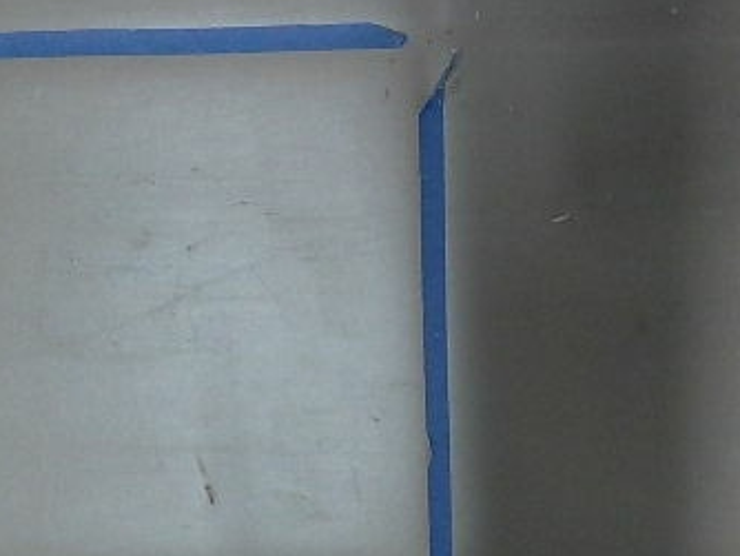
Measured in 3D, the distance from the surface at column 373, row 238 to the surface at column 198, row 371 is 95 millimeters.
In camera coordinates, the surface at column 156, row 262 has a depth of 437 millimeters.
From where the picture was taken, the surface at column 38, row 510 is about 471 millimeters away.
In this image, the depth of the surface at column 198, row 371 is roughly 448 millimeters.
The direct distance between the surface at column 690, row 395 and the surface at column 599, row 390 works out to 39 millimeters.
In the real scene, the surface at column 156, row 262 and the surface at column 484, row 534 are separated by 184 millimeters, point to point.
